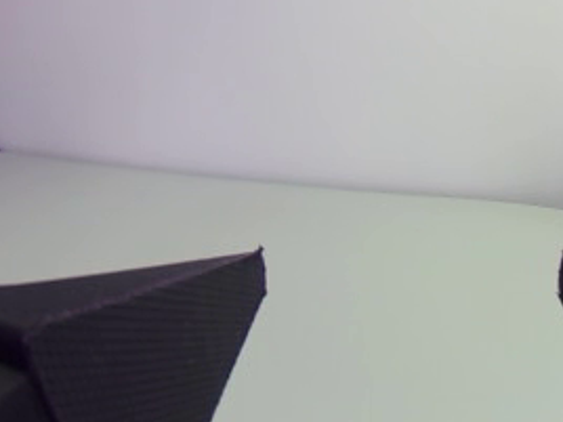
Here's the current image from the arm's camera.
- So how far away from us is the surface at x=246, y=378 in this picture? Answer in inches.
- 13.9 inches
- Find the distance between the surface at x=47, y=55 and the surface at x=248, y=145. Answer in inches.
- 19.2 inches
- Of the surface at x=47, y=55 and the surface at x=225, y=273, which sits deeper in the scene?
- The surface at x=47, y=55
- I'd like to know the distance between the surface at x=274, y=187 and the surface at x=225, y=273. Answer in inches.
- 27.4 inches
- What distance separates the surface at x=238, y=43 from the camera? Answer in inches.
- 30.5 inches
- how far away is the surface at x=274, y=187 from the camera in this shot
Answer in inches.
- 31.2 inches
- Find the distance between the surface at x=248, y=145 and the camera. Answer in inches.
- 32.7 inches
